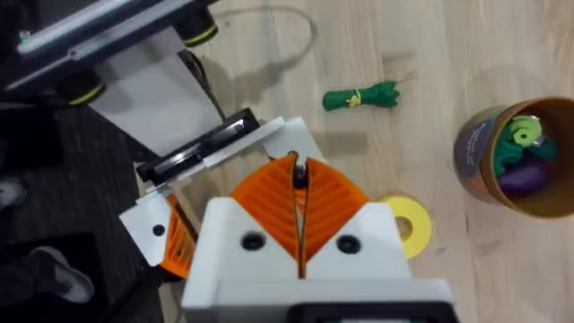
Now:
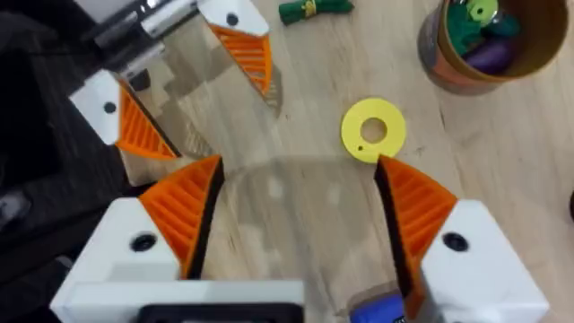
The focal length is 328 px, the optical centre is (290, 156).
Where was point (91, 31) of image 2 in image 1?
[152, 162]
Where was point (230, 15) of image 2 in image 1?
[290, 150]
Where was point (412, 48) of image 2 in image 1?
[447, 149]
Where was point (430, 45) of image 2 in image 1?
[469, 161]
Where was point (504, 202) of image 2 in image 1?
[513, 311]
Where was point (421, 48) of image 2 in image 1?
[458, 155]
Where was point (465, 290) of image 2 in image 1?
out of view
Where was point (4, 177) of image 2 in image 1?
[2, 162]
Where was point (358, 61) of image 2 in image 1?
[393, 155]
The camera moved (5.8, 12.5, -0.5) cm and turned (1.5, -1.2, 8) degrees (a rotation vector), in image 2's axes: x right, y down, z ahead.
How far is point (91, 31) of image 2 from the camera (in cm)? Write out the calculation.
Match in image 1: (152, 162)
Lens distortion: small
Without the rotation = (152, 162) rotated by (-1.5, 1.2, -8) degrees = (163, 189)
Disparity in y = 189 − 31 = 158 px
Pixels from centre = 189 − 156 = 33 px
Depth = (focal length × move down − pixels from centre × move ahead) ÷ disparity = (328 × 12.5 − 33 × (-0.5)) ÷ 158 = (4100 − (-16.5)) ÷ 158 = 4116.5 ÷ 158 = 26.1 cm
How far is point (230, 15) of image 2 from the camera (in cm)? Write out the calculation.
Match in image 1: (290, 150)
Lens distortion: small
Without the rotation = (290, 150) rotated by (-1.5, 1.2, -8) degrees = (297, 158)
Disparity in y = 158 − 15 = 143 px
Pixels from centre = 158 − 156 = 2 px
Depth = (focal length × move down − pixels from centre × move ahead) ÷ disparity = (328 × 12.5 − 2 × (-0.5)) ÷ 143 = (4100 − (-1)) ÷ 143 = 4101 ÷ 143 = 28.7 cm
